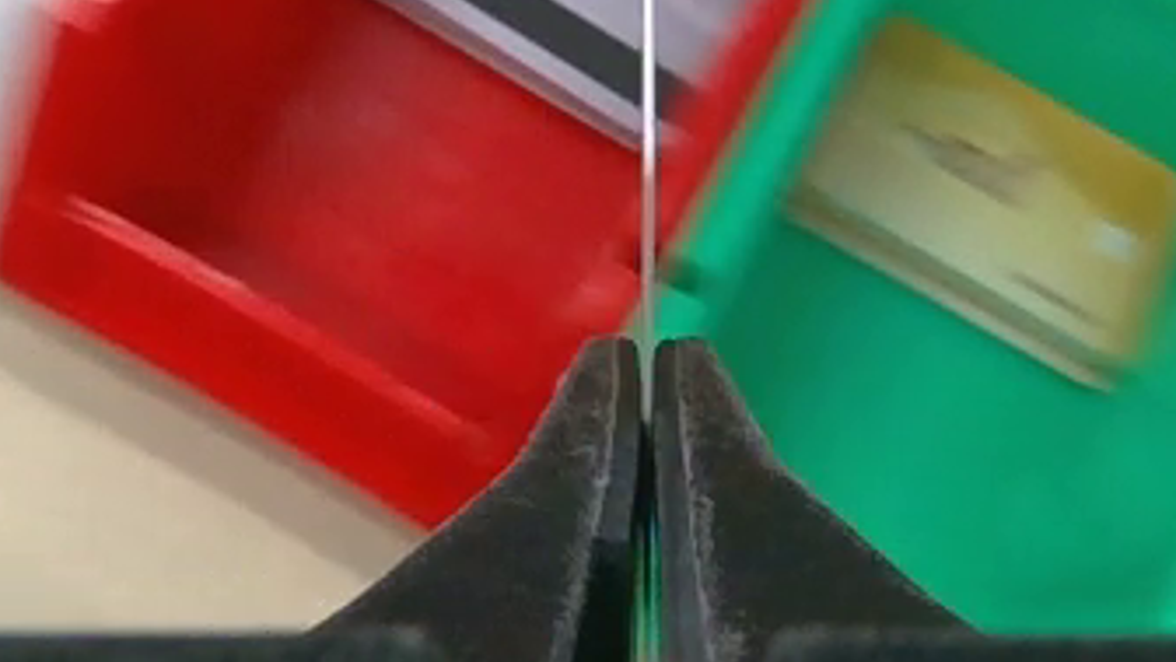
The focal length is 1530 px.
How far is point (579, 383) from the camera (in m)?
0.127
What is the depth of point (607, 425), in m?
0.115
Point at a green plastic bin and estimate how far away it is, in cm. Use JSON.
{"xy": [1114, 397], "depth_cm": 35.8}
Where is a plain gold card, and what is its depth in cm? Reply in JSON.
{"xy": [999, 197], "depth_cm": 36.9}
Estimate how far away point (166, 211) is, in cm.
33.8
